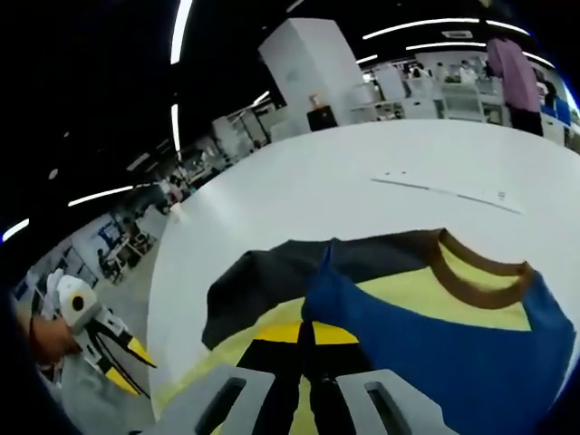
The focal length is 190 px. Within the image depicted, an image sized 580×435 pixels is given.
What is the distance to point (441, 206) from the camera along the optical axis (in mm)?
221

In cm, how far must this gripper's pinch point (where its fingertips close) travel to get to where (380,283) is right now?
8.7

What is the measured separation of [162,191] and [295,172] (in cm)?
523.7

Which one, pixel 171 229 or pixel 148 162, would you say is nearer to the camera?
pixel 171 229

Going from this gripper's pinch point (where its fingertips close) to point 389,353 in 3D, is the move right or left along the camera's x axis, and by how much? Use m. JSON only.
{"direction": "right", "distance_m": 0.060}

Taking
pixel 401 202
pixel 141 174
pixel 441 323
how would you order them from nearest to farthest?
pixel 441 323 → pixel 401 202 → pixel 141 174

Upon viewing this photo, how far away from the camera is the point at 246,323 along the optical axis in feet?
0.662

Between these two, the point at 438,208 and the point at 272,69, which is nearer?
the point at 438,208

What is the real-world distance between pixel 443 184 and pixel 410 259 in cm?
18.2

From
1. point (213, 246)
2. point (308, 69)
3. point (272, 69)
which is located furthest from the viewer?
point (272, 69)

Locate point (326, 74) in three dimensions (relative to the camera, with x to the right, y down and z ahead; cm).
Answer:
(36.2, -213.4, 193.7)

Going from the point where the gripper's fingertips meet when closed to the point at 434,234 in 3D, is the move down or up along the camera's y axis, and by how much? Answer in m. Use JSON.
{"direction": "up", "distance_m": 0.053}

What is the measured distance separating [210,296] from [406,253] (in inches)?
10.03

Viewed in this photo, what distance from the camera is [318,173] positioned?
0.501 m

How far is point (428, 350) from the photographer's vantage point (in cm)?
10.6

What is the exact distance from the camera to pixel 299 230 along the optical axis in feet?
1.062

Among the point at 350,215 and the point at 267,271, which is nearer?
the point at 267,271

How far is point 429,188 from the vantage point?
0.853ft

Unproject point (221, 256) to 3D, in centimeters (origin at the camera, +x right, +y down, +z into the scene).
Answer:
(-15.8, 5.0, 36.4)

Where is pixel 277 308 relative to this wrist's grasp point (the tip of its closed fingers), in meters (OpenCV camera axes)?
(-0.035, 0.028, 0.070)

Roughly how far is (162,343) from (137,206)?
18.232 feet

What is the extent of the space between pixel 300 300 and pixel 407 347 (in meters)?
0.119

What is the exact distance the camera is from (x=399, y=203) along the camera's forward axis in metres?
0.268

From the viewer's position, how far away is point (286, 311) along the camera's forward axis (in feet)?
0.625

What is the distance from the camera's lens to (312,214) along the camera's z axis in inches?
13.69

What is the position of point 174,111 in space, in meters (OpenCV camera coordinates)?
(-2.844, -2.756, 3.013)

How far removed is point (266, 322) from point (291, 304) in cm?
3.4
